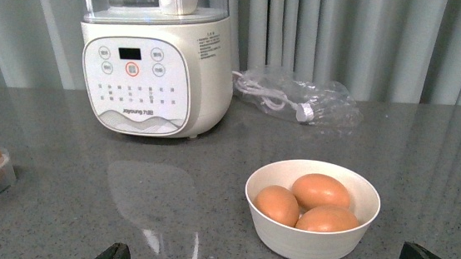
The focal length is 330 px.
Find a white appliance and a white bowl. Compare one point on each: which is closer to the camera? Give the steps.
White appliance: pixel (157, 28), depth ≈ 40.1 cm
White bowl: pixel (305, 246), depth ≈ 26.3 cm
Compare the depths: 26.3 < 40.1
Closer: white bowl
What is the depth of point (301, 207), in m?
0.329
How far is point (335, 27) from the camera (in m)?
0.620
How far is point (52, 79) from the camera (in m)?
0.787
